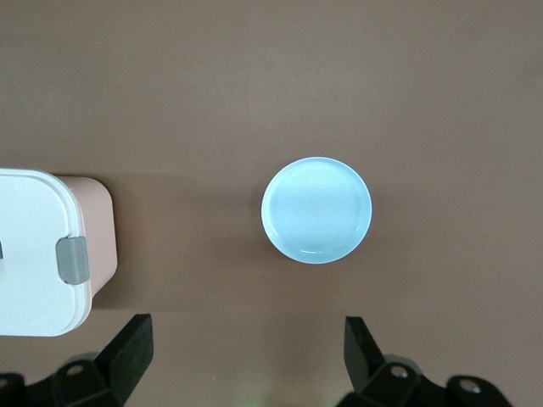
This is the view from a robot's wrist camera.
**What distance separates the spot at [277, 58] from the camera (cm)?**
52 centimetres

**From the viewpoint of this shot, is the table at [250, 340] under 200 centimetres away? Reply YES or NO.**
YES

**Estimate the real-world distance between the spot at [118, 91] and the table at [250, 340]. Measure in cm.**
50 centimetres

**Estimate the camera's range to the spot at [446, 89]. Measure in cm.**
52 centimetres

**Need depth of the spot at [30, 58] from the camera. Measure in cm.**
54 centimetres

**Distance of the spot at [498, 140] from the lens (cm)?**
53 centimetres

